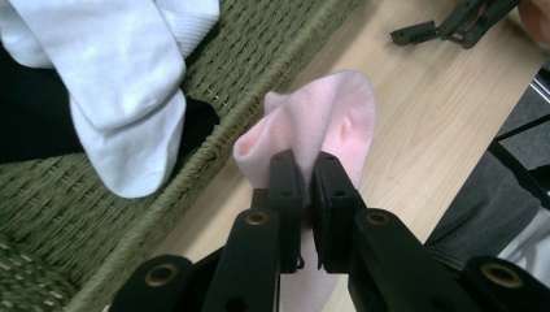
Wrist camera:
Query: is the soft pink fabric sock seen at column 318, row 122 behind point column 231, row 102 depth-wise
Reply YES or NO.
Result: NO
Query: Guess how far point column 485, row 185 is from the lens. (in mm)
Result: 387 mm
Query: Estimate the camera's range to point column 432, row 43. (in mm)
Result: 302 mm
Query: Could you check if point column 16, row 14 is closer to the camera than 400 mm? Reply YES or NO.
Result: YES
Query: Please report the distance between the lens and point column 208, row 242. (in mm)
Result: 244 mm
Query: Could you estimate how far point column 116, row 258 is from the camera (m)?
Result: 0.123 m
